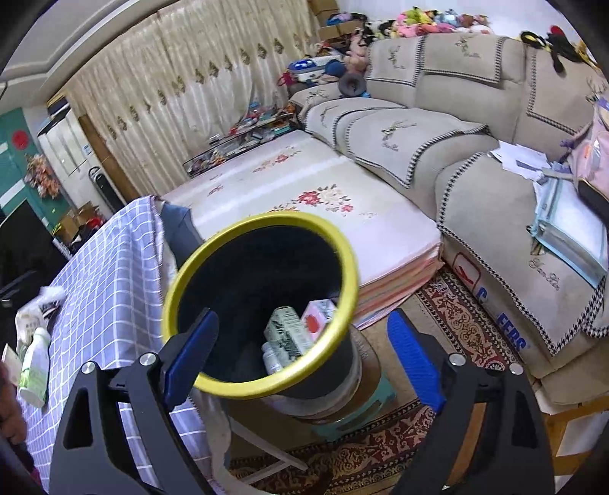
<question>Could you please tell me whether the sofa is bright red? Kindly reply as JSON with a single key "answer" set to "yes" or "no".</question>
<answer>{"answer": "no"}</answer>
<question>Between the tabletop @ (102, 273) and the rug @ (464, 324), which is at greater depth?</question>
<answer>rug</answer>
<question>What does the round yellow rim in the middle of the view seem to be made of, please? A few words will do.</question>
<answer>Probably plastic</answer>
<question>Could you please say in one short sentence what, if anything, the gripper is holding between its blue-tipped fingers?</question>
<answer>The gripper does not appear to be holding anything, as its fingers are open.</answer>
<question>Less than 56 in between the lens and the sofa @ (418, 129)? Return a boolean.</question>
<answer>true</answer>
